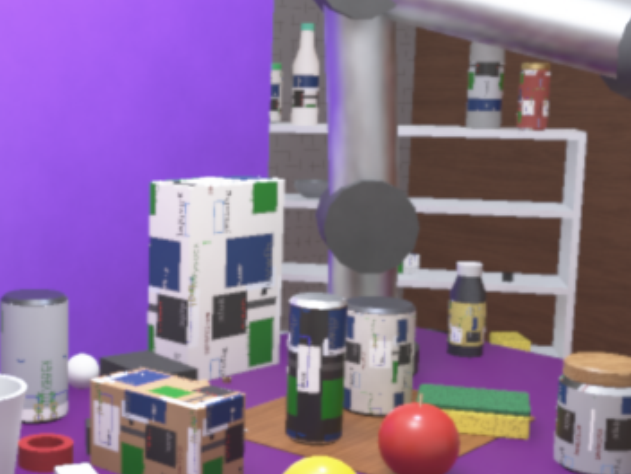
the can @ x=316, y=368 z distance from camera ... 1032mm.
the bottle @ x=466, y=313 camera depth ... 1414mm.
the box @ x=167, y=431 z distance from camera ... 907mm.
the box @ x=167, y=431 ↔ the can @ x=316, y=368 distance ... 177mm.
